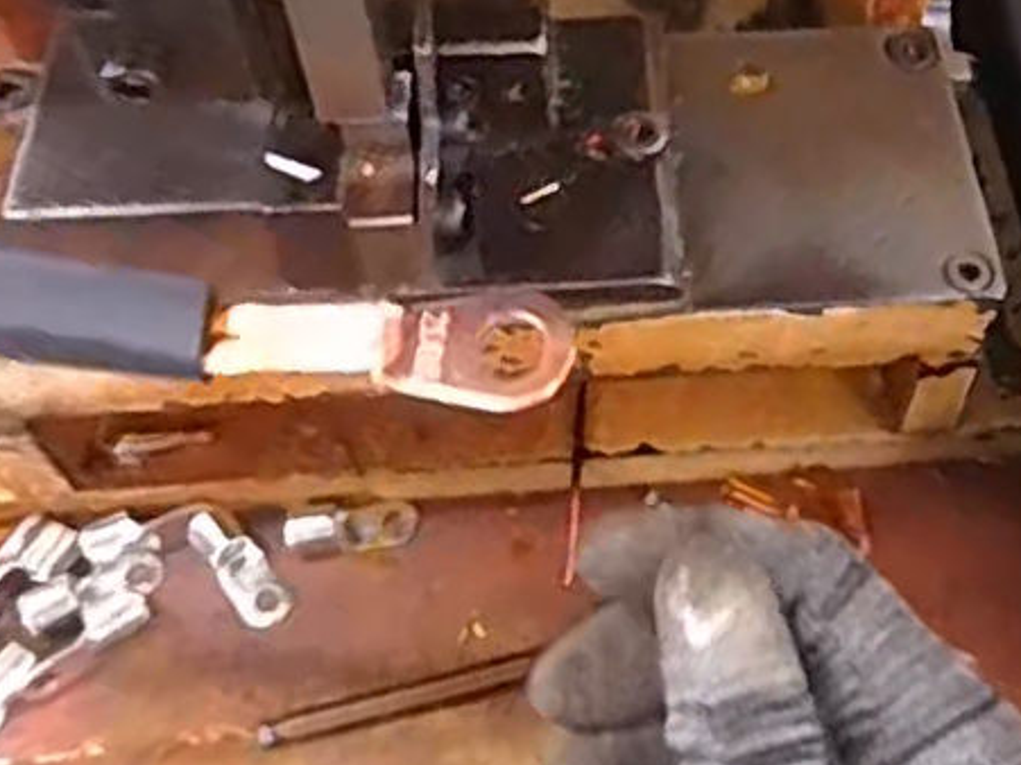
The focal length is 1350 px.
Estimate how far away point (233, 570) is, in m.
0.338
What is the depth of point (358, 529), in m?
0.341
